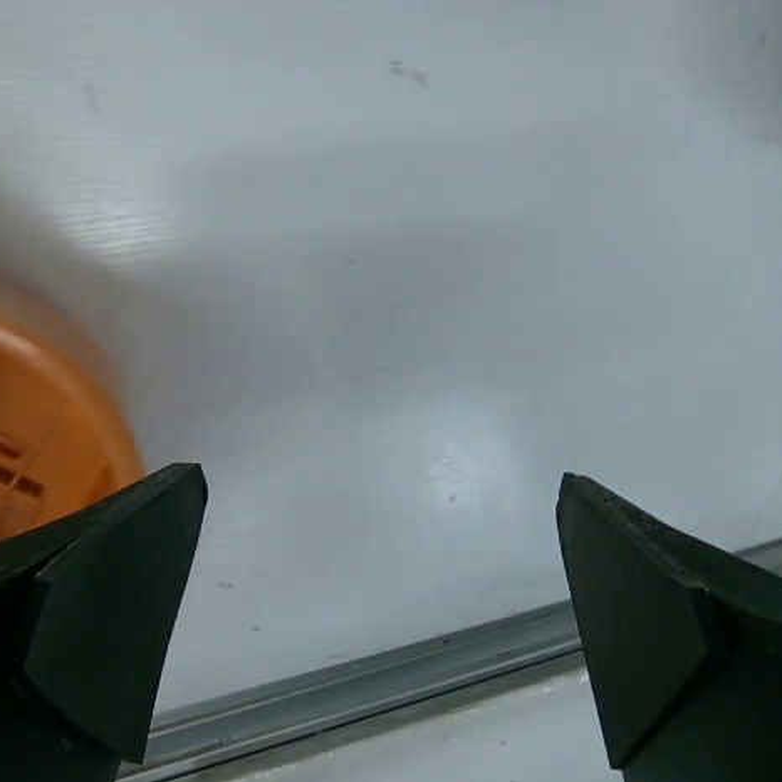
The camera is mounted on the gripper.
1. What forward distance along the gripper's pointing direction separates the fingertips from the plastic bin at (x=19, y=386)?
About 144 millimeters.
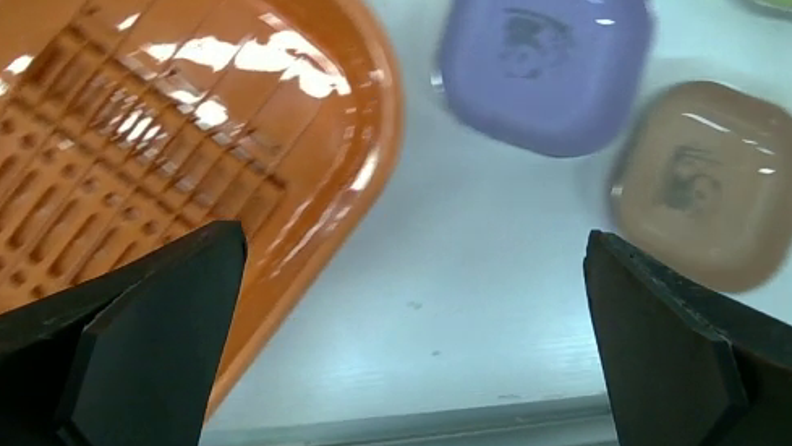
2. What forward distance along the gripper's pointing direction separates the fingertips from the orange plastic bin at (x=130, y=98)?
About 215 millimeters.
